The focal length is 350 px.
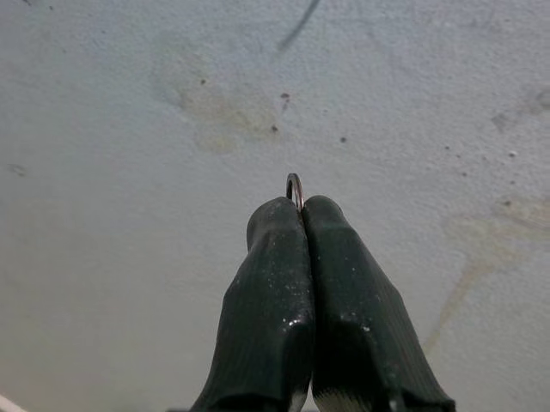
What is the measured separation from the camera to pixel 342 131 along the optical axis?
25.4 centimetres

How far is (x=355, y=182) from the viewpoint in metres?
0.265

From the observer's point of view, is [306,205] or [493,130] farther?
[493,130]

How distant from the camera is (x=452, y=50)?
0.214 meters

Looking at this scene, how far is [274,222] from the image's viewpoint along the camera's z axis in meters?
0.077

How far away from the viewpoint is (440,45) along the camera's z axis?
21.6 centimetres

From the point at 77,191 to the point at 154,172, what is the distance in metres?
0.108

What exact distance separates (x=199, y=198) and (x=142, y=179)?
63mm

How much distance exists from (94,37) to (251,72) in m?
0.144

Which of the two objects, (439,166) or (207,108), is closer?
(439,166)

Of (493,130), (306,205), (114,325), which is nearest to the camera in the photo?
(306,205)

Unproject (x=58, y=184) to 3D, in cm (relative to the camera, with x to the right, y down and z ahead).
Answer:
(-23.5, -1.7, 37.5)

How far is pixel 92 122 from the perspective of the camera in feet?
1.072

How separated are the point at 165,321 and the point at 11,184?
9.44 inches

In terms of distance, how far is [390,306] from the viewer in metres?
0.060

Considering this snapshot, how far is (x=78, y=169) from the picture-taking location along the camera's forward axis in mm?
356

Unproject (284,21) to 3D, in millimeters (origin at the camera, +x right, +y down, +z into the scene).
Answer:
(7, -124, 241)

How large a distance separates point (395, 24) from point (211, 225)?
0.720ft

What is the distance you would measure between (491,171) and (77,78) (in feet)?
1.136

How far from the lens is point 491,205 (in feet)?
0.787

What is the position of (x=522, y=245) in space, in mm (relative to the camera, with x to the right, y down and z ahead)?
(174, 32, 243)

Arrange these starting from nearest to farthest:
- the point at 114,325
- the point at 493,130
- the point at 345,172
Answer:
the point at 493,130 → the point at 345,172 → the point at 114,325
